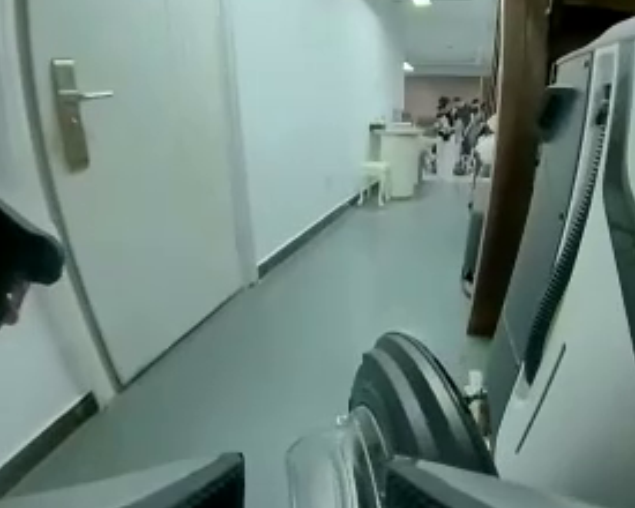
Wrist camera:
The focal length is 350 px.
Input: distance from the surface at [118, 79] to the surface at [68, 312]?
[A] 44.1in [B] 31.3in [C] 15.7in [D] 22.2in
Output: B
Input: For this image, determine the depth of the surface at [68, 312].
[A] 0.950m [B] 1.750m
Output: A
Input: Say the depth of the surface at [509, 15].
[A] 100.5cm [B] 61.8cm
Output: A
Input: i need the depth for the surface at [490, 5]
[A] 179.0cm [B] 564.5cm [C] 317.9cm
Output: C
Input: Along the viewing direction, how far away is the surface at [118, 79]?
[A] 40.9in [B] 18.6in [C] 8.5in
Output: A
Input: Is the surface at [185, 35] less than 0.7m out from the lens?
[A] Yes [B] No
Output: B
